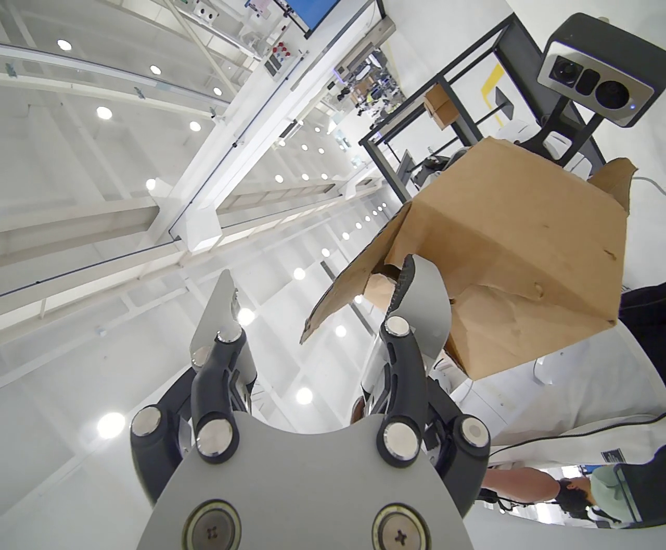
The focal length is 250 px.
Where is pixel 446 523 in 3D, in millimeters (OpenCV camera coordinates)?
(27, 52, 46)

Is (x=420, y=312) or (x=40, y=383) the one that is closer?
(x=420, y=312)

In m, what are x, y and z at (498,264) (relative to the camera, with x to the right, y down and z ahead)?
(0.068, -0.001, 0.088)

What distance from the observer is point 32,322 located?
8.547 feet

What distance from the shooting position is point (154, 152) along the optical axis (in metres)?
3.871

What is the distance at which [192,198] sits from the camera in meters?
3.993

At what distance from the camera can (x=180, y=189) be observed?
3.928m

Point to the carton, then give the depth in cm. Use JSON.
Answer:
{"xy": [521, 235], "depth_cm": 9.1}

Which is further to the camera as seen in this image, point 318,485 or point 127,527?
point 127,527

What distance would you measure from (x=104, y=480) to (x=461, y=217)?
3.798 m

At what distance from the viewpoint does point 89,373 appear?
2.795 m

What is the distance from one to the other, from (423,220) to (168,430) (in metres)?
0.113

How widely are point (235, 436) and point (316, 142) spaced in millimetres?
6928

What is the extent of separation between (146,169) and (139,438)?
470.6 cm

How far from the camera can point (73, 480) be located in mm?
2219

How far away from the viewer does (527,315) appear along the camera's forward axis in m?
0.087

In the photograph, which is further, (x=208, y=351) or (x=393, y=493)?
(x=208, y=351)

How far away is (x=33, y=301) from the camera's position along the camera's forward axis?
2.451 m
